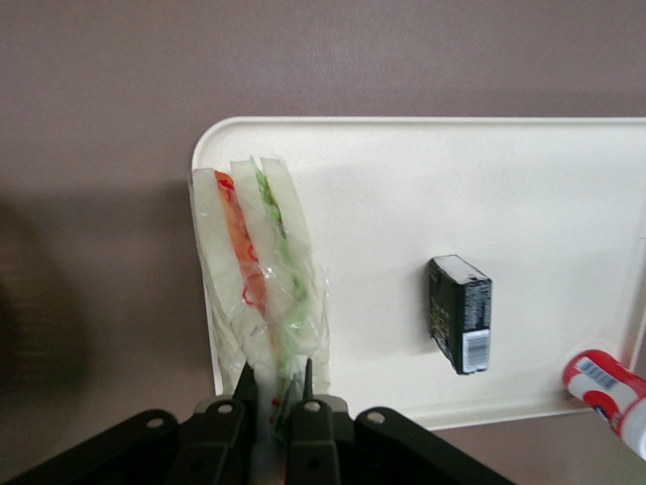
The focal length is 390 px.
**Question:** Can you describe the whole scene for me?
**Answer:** A white tray with a raised rim rests on a plain greyish-brown surface. A sandwich in clear wrapping lies at its left side with a black gripper at one end, while a small dark box with a barcode stands further right. A red and white cylindrical container lies over the tray's lower edge, and a blurry dark shape is at the far left.

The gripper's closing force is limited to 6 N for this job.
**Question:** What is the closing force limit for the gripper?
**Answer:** 6 N

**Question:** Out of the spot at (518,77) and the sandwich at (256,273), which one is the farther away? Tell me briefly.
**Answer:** That would be the spot at (518,77).

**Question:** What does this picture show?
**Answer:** A black gripper is at a wrapped sandwich on a white tray that also holds a small dark box and a red and white container.

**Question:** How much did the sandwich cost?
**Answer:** I can't tell its price from the photo.

